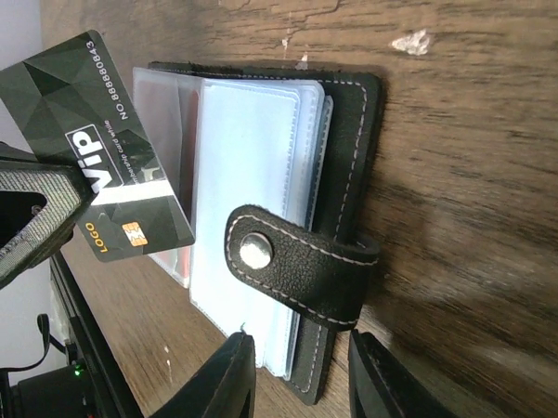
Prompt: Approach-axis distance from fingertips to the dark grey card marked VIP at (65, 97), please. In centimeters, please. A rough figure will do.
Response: 7 centimeters

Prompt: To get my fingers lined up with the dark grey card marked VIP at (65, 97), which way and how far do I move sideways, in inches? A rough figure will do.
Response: left 3 inches

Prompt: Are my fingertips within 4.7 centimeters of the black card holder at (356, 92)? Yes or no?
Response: no

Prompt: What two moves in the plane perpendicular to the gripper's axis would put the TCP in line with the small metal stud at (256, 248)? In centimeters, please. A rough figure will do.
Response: left 1 centimeter; up 3 centimeters

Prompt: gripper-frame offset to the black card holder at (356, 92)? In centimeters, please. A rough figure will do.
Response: right 1 centimeter; up 6 centimeters; forward 3 centimeters

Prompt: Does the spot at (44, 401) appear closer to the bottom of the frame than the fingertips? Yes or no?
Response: yes

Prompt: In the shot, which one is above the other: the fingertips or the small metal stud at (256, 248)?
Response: the small metal stud at (256, 248)

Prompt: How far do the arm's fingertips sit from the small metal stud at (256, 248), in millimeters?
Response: 30 millimeters

